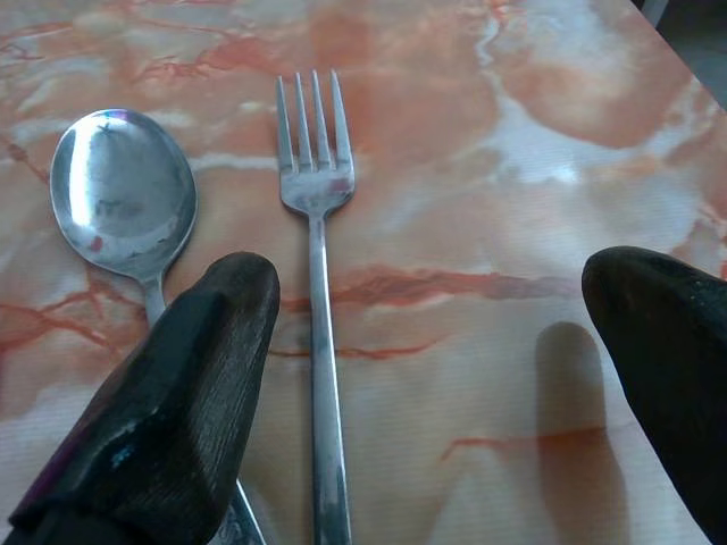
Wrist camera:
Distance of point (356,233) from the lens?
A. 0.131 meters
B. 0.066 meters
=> A. 0.131 meters
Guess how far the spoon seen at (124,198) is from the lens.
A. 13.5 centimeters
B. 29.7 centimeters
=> A. 13.5 centimeters
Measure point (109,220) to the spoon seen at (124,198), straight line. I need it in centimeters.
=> 0.8 centimeters.
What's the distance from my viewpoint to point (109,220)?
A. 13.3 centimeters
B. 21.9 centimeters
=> A. 13.3 centimeters
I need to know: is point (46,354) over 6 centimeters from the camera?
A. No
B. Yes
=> B. Yes
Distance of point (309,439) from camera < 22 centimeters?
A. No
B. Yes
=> B. Yes
